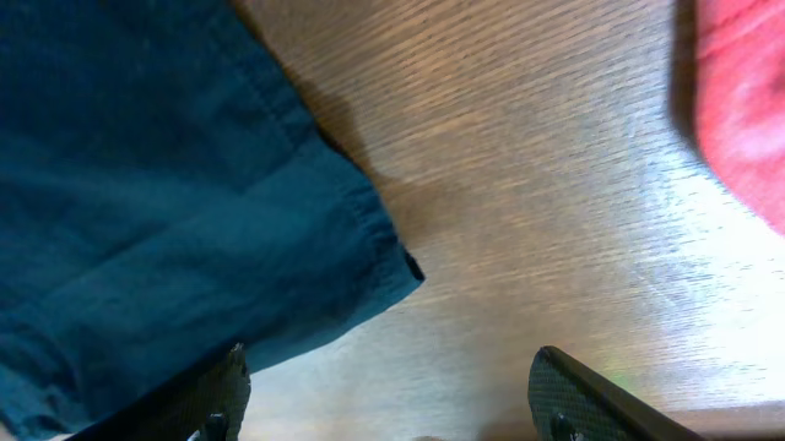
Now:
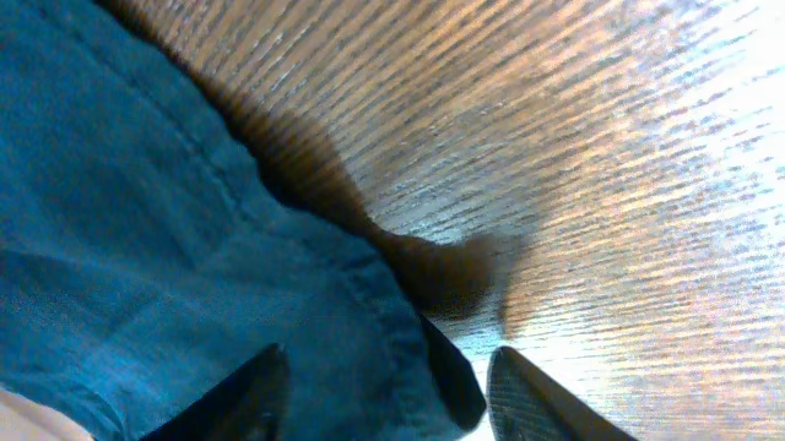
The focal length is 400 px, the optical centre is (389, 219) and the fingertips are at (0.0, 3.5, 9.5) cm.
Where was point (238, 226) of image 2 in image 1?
[291, 161]
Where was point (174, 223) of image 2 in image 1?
[234, 159]
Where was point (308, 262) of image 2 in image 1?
[324, 190]
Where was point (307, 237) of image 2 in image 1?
[332, 171]
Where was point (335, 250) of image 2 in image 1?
[346, 181]
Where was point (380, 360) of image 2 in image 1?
[364, 253]
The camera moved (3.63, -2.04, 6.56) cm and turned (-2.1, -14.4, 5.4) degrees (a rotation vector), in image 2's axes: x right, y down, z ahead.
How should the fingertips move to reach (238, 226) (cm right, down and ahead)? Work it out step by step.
In image 1: (291, 161)
Lens distortion: small
With the camera's turn undone = (291, 161) rotated by (2.1, 14.4, -5.4) degrees = (388, 152)
Shift in x = 388 - 238 = 150 px
Pixels from centre = 388 - 389 = -1 px
Depth = (focal length · move right - pixels from centre · move ahead) / shift = (400 · 3.63 - (-1) · 6.56) / 150 = (1452 - (-6.56)) / 150 = 1458.56 / 150 = 9.7 cm
Right of the camera = (x - centre x) · depth / focal length = (238 - 389) · 9.7 / 400 = -3.7 cm
Down from the camera = (y - centre y) · depth / focal length = (226 - 219) · 9.7 / 400 = 0.2 cm
Offset = (right, down, depth) - fingertips = (-3.7, 0.2, 9.7) - (0.0, 3.5, 9.5) = (-3.7, -3.3, 0.2) cm
If I closed now, would that point be between the fingertips? no
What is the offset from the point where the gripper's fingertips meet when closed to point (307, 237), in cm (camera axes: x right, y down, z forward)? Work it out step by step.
In image 1: (332, 171)
Lens distortion: small
With the camera's turn undone = (332, 171) rotated by (2.1, 14.4, -5.4) degrees = (428, 157)
Shift in x = 428 - 307 = 121 px
Pixels from centre = 428 - 389 = 39 px
Depth = (focal length · move right - pixels from centre · move ahead) / shift = (400 · 3.63 - 39 · 6.56) / 121 = (1452 - 255.84) / 121 = 1196.16 / 121 = 9.9 cm
Right of the camera = (x - centre x) · depth / focal length = (307 - 389) · 9.9 / 400 = -2.0 cm
Down from the camera = (y - centre y) · depth / focal length = (237 - 219) · 9.9 / 400 = 0.4 cm
Offset = (right, down, depth) - fingertips = (-2.0, 0.4, 9.9) - (0.0, 3.5, 9.5) = (-2.0, -3.1, 0.4) cm
If I closed now, would that point be between the fingertips? no
